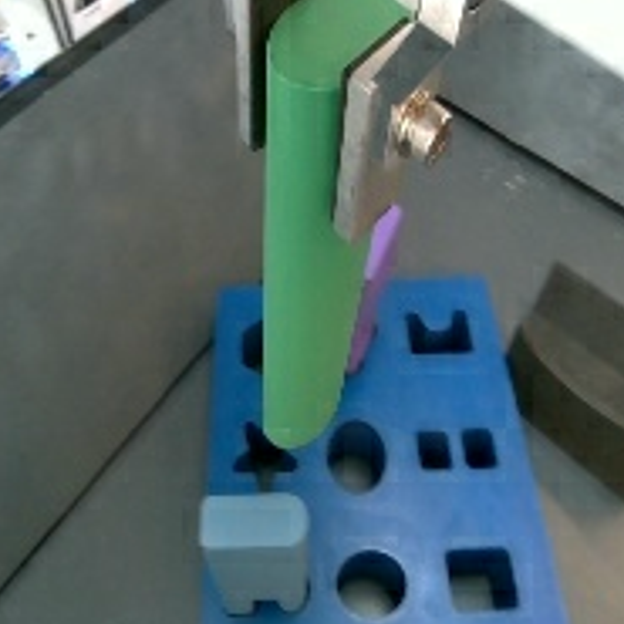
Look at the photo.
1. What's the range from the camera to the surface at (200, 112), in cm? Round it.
Approximately 47 centimeters.
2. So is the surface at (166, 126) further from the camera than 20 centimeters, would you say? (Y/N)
Y
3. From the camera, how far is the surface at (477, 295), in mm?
The surface at (477, 295) sits about 454 millimeters away.
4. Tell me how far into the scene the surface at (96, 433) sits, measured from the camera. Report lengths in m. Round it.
Around 0.42 meters.
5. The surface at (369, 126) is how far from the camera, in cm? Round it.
12 centimeters.
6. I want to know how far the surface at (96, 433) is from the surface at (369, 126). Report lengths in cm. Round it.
It comes to 38 centimeters.
